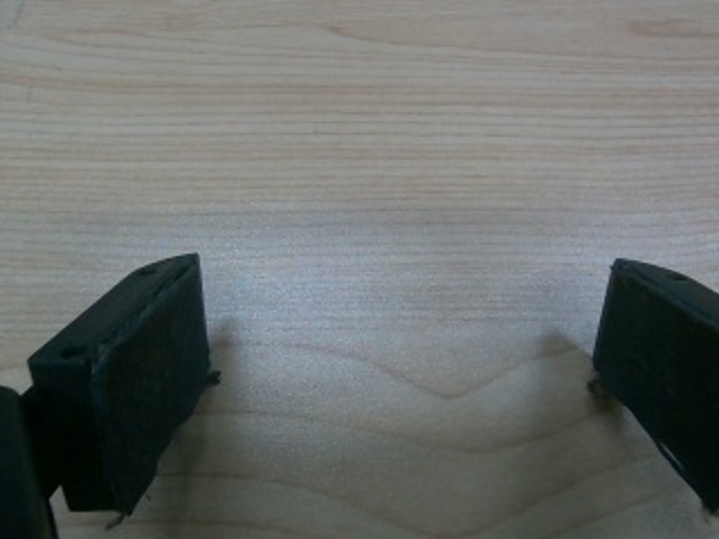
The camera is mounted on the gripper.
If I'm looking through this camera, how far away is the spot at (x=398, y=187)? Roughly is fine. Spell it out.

one hundred twenty millimetres

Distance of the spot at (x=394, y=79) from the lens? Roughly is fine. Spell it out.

one hundred thirty-five millimetres

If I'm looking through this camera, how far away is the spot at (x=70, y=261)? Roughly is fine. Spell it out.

one hundred ten millimetres

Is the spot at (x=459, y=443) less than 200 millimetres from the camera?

yes

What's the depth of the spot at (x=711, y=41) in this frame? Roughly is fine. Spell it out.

one hundred forty-four millimetres

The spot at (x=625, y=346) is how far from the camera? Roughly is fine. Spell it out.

eighty-two millimetres

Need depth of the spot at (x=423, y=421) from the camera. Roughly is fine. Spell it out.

ninety-five millimetres

